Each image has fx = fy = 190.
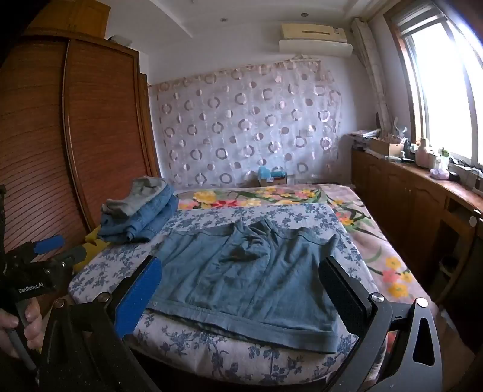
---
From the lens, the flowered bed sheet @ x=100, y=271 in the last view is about 0.32 m away.
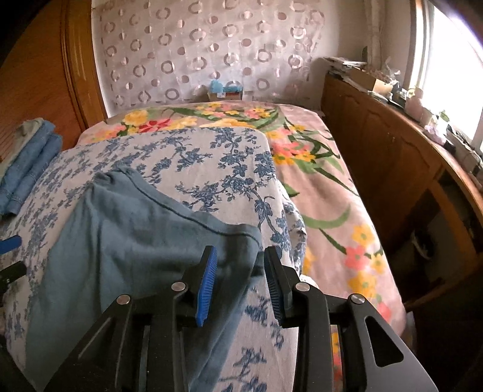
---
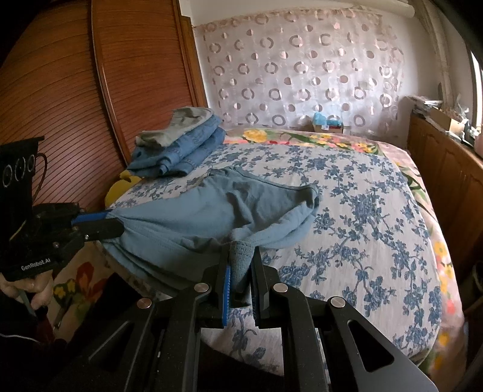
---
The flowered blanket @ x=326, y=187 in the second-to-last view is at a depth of 0.61 m.
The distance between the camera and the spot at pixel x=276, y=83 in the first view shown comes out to 1.73 m.
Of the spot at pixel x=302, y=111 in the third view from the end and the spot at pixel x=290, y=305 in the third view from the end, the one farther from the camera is the spot at pixel x=302, y=111 in the third view from the end.
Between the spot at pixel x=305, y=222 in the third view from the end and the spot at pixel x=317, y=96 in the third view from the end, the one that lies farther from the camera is the spot at pixel x=317, y=96 in the third view from the end.
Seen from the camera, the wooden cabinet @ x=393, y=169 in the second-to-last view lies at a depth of 0.88 m.
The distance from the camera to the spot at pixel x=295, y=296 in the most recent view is 0.07 m.
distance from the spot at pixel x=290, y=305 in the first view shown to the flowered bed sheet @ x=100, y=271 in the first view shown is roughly 0.39 m
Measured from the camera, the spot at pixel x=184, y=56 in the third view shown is 0.95 m away.
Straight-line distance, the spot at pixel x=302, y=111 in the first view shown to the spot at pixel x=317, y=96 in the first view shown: 0.27 m.
